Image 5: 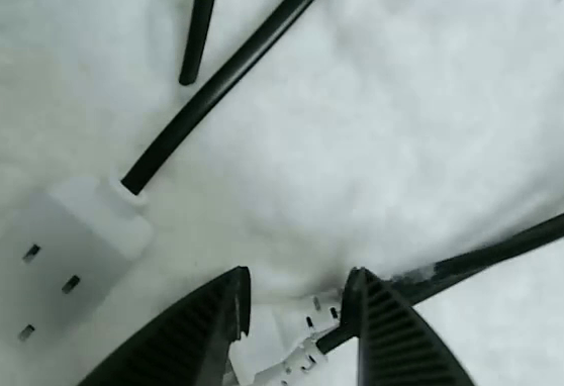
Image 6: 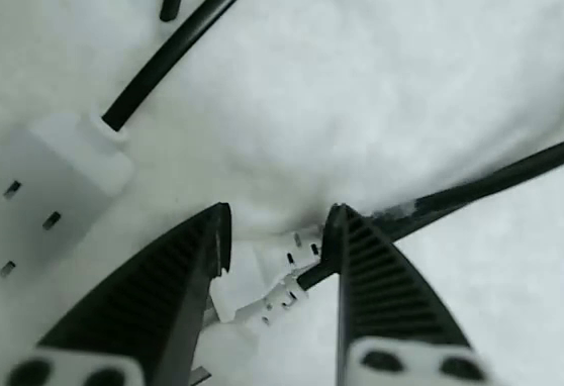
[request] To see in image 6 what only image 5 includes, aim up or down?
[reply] Up.
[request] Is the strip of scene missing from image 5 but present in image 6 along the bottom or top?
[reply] Bottom.
